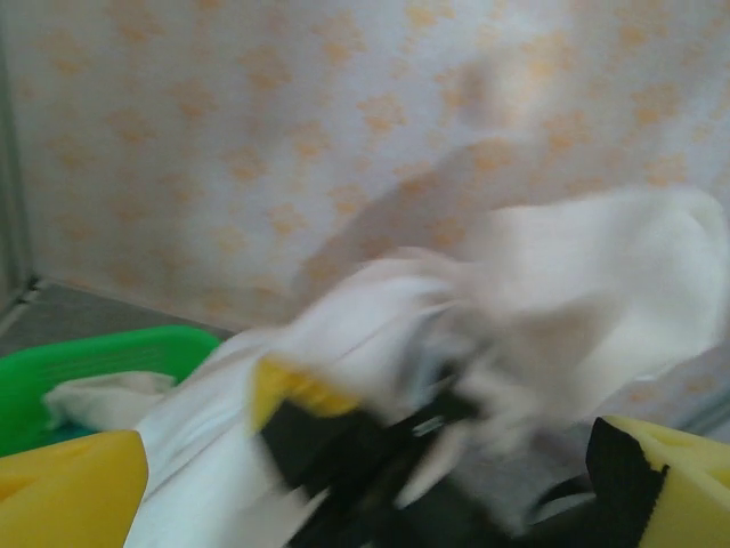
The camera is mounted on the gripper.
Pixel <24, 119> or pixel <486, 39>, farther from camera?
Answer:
Depth comparison of pixel <24, 119> and pixel <486, 39>: the farther is pixel <24, 119>.
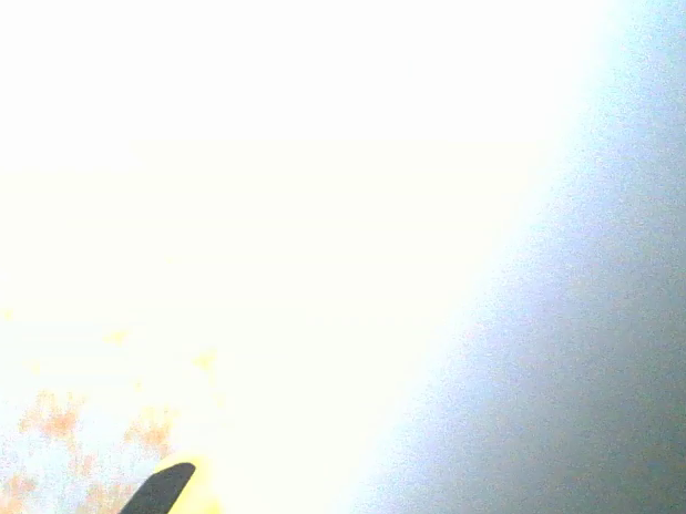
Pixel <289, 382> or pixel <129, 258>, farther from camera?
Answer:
Depth comparison of pixel <289, 382> and pixel <129, 258>: the farther is pixel <289, 382>.
